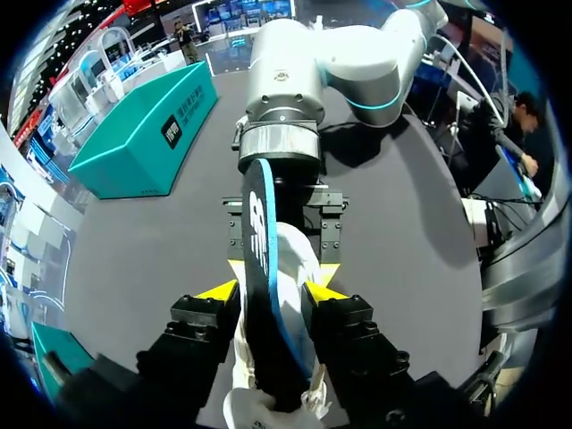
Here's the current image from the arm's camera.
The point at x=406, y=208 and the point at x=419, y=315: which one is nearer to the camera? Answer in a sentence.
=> Comparing the point at x=406, y=208 with the point at x=419, y=315, the nearer to the camera is the point at x=419, y=315.
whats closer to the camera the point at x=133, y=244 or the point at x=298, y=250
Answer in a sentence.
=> Comparing the point at x=133, y=244 and the point at x=298, y=250, the smaller distance from the camera belongs to the point at x=298, y=250.
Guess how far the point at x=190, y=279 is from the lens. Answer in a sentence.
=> From the lens, the point at x=190, y=279 is about 245 millimetres away.
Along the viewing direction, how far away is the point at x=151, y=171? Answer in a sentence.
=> Relative to the camera, the point at x=151, y=171 sits at a depth of 267 millimetres.
